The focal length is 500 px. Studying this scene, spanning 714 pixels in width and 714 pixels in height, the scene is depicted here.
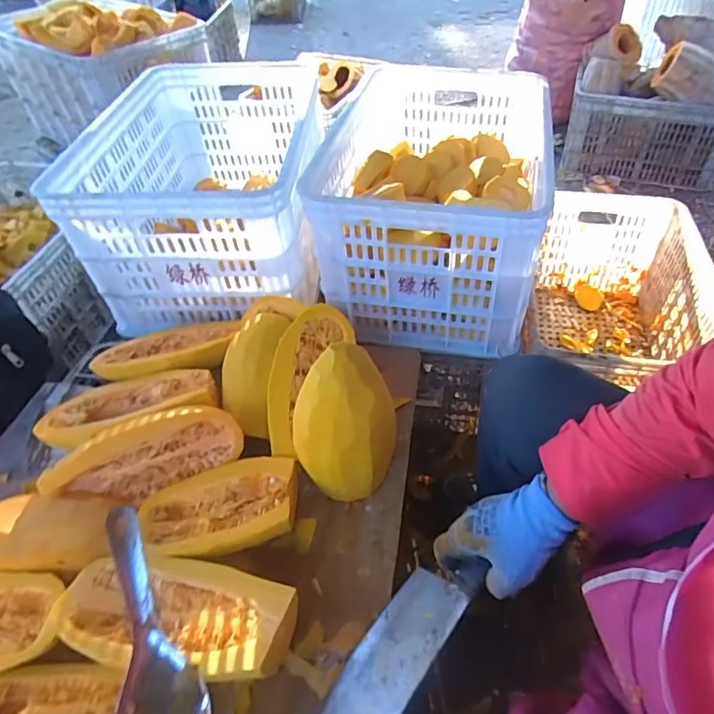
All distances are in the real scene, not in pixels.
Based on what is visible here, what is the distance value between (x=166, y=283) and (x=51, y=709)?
1.788 feet

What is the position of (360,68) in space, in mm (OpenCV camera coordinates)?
(15, -1020, 1694)

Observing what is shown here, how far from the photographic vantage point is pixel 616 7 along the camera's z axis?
160.1 cm

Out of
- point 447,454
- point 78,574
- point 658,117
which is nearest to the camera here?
point 78,574

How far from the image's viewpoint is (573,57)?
1.758 meters

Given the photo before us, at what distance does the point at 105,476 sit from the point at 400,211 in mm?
508

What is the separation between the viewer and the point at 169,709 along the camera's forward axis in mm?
430

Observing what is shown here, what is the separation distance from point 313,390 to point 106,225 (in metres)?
0.440

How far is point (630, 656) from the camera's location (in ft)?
1.243

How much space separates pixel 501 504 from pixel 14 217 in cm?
133.1

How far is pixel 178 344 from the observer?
0.861 m

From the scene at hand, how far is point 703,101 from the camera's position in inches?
56.44

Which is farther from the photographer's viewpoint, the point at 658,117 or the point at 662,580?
the point at 658,117

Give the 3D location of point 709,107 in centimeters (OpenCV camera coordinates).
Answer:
(113.8, -80.3, 144.2)

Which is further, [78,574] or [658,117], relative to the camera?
[658,117]

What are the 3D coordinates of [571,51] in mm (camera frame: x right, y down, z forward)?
(813, -1159, 1733)

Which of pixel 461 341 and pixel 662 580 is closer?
pixel 662 580

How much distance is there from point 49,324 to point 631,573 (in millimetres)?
1186

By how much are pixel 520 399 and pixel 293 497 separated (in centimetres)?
30.6

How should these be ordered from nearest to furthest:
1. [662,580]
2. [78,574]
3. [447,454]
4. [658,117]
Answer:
[662,580] → [78,574] → [447,454] → [658,117]

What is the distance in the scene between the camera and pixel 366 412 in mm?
569

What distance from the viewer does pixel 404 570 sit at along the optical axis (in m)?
0.880

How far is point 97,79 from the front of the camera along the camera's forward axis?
1126 millimetres
